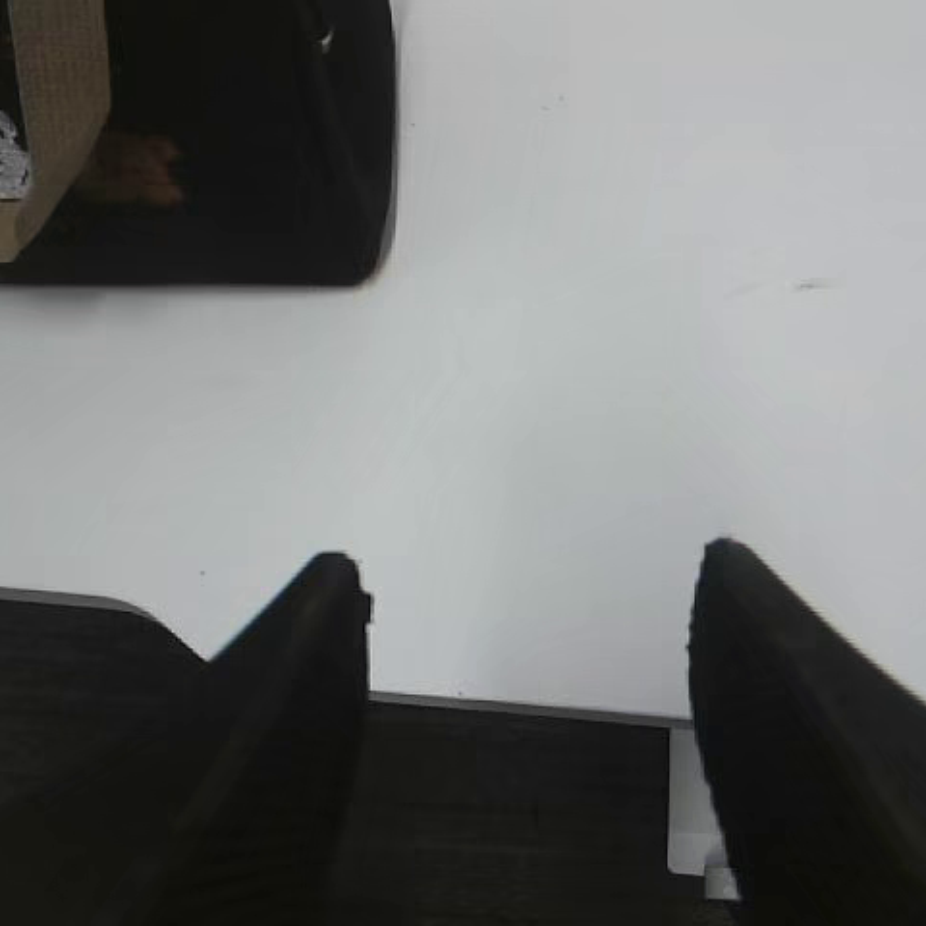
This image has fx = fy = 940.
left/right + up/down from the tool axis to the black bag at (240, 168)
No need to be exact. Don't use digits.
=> Left ten centimetres and up two centimetres.
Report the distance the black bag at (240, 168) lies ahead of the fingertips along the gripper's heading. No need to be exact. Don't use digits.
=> Twenty-four centimetres.
